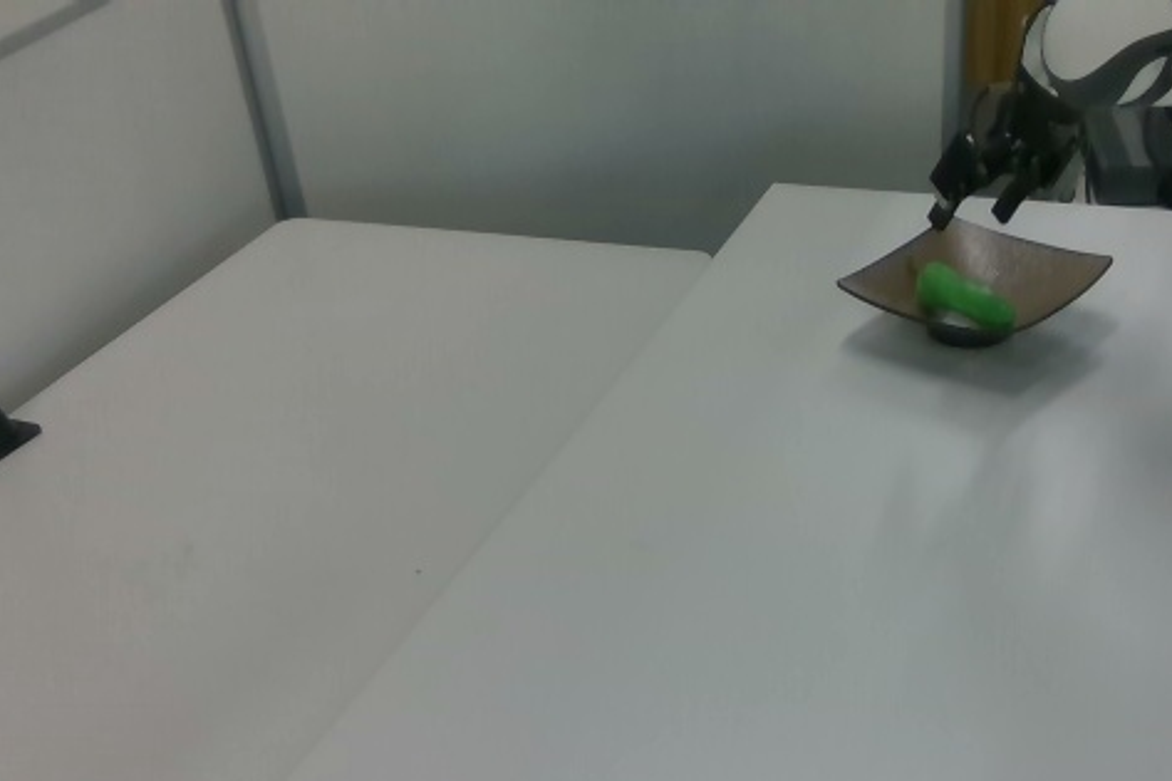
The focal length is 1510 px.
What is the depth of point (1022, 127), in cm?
135.7
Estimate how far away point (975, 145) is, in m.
1.365
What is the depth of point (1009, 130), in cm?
136.5
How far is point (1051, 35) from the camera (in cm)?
118.1
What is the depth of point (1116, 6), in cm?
113.8
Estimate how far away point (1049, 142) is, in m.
1.364
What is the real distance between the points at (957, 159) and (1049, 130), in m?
0.084
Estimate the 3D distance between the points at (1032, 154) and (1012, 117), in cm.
5.9
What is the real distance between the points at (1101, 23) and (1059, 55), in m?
0.042
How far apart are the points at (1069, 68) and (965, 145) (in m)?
0.203
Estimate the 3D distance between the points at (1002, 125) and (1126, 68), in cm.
22.9
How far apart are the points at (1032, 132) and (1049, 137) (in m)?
0.017
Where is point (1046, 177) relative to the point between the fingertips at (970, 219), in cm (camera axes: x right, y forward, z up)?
7.1, -1.6, 3.7
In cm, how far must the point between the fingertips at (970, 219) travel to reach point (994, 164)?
8.5
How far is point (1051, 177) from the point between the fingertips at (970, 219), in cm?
8.6
